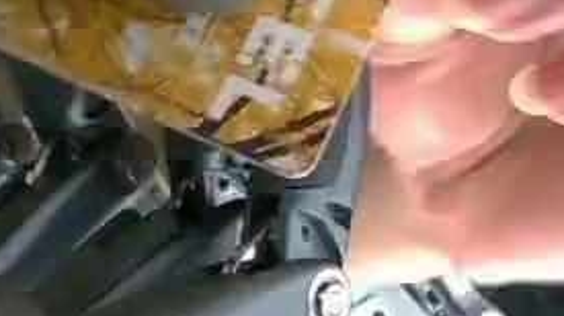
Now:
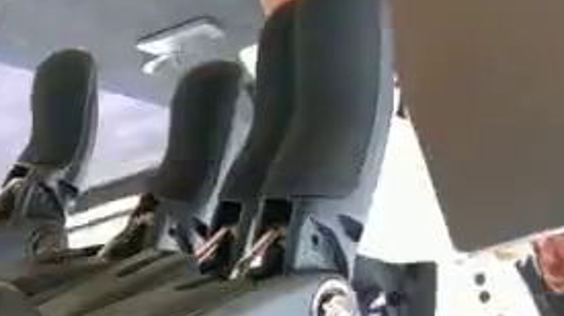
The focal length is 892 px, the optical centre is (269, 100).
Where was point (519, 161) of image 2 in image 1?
hidden
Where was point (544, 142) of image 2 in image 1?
out of view
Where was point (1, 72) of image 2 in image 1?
out of view
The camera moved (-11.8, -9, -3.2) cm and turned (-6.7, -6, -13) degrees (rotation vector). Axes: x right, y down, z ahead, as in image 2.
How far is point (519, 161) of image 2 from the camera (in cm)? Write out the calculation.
In image 1: hidden, so can't triangulate
Depth ≈ 30.9 cm
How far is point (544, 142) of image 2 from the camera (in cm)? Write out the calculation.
In image 1: out of view, so can't triangulate
Depth ≈ 31.0 cm
